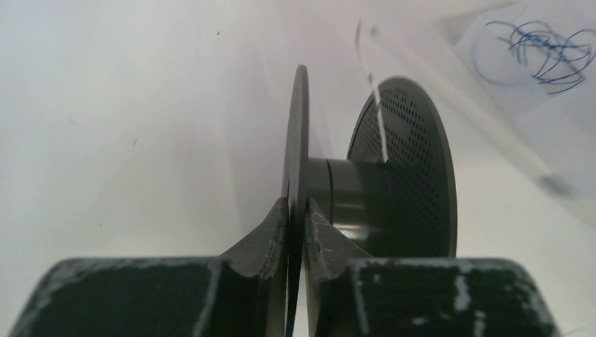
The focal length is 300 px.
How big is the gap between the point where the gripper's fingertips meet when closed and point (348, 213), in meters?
0.055

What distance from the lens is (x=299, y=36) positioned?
16.57 inches

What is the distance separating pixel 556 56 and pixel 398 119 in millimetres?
442

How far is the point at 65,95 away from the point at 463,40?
522 millimetres

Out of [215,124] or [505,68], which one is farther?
[505,68]

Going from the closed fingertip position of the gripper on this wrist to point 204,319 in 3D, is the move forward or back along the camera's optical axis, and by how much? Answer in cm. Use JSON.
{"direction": "back", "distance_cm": 11.6}

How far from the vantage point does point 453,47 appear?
0.451 m

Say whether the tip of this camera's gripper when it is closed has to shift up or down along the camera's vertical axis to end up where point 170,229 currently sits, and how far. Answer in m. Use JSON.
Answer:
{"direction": "down", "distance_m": 0.041}

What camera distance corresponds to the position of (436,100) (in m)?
0.405

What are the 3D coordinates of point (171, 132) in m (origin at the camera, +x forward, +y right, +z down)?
(0.338, -0.143, -0.042)

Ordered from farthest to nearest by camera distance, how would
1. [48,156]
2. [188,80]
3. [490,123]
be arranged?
[490,123] → [188,80] → [48,156]

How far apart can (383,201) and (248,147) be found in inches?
7.48

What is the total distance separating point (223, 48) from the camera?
396 mm

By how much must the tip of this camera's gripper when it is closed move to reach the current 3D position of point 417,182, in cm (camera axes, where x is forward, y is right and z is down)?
(2.4, 6.9, -1.0)

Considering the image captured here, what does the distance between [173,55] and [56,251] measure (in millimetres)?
252

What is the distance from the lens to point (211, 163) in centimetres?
32.9

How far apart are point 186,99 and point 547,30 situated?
22.11 inches

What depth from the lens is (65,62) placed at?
357 mm

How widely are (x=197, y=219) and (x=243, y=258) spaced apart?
0.244 m

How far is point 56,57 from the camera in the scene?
0.358m

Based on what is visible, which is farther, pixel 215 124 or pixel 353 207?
pixel 215 124

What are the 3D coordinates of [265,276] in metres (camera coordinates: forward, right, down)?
(0.064, -0.007, 0.023)

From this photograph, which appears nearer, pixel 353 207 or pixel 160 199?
pixel 353 207

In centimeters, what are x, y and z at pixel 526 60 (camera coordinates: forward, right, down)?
(44.4, 33.8, -16.2)

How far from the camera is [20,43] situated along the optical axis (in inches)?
14.18

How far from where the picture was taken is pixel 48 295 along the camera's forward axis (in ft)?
0.104

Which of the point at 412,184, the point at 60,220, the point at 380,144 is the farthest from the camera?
the point at 60,220
